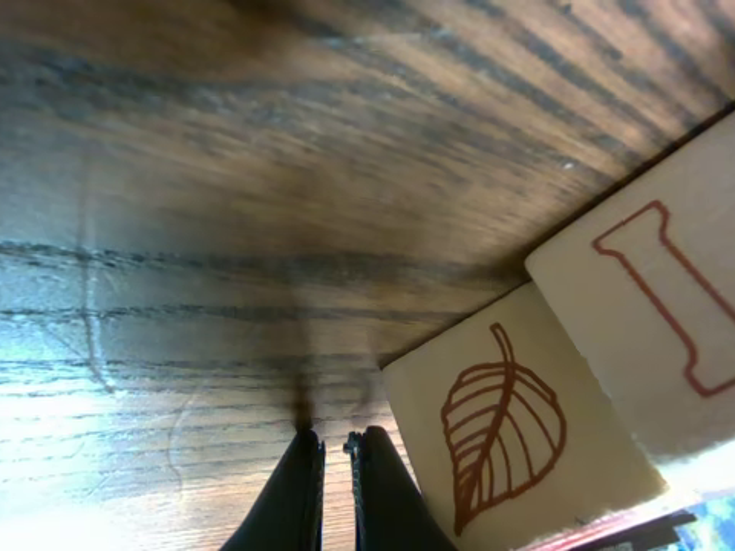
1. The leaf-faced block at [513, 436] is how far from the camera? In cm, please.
6.6
